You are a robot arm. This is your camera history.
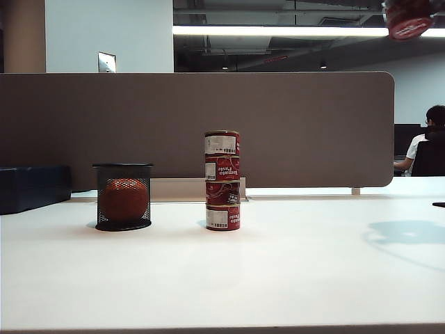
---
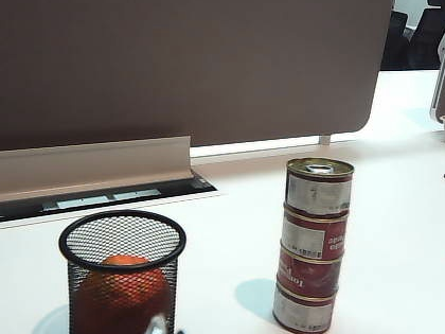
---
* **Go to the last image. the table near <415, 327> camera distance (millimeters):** 436
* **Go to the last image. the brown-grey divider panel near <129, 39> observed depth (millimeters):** 684
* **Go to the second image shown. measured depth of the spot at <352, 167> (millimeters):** 388
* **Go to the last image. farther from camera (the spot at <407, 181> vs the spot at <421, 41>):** spot at <421, 41>
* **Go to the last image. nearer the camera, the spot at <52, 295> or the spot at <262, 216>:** spot at <52, 295>
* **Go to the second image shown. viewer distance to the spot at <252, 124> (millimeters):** 845
